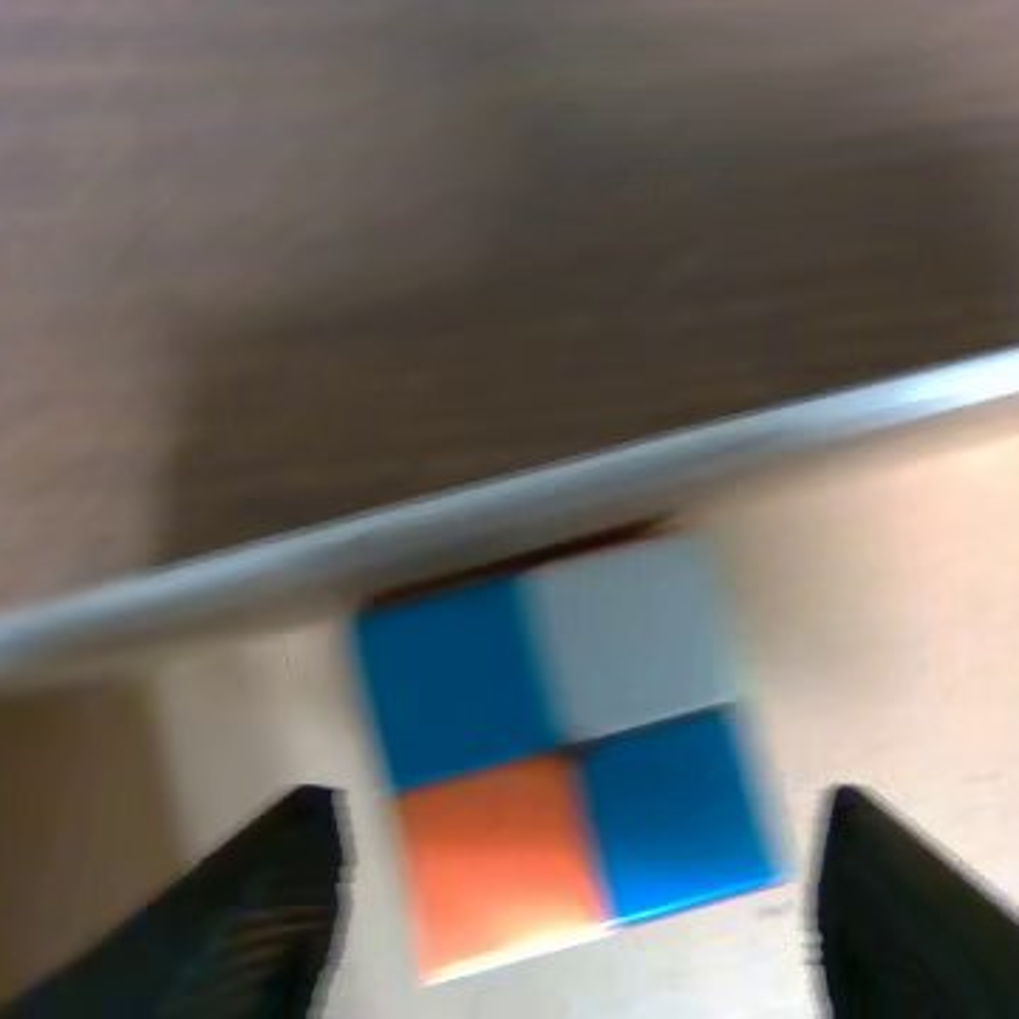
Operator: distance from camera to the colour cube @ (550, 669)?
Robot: 12.4 cm
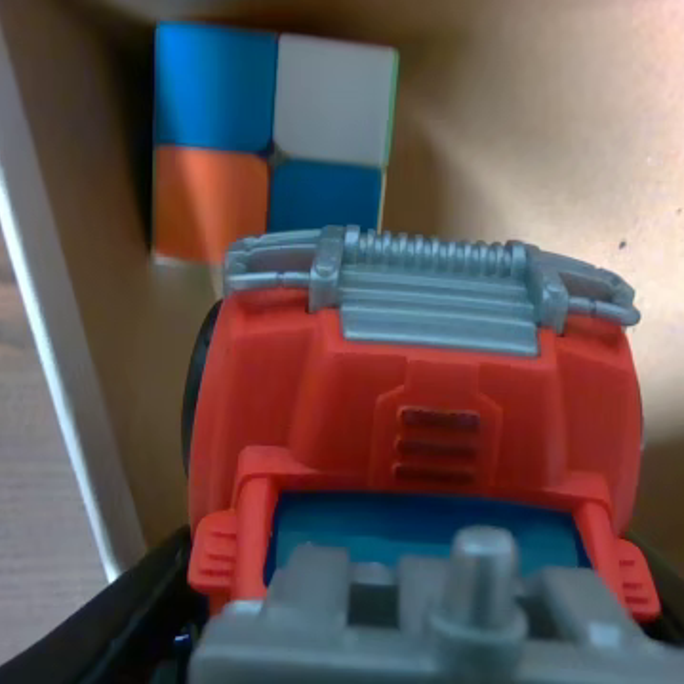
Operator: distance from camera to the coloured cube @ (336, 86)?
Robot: 13.0 cm
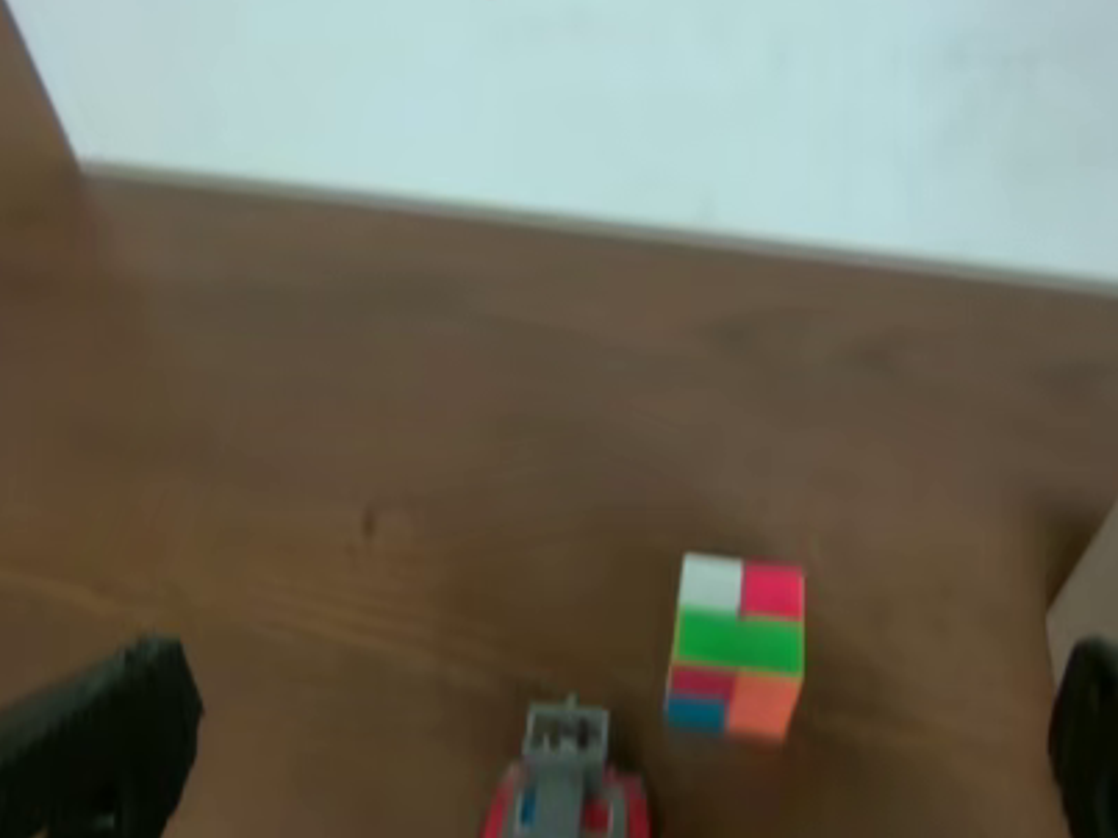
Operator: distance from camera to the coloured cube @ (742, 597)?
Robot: 35.8 cm
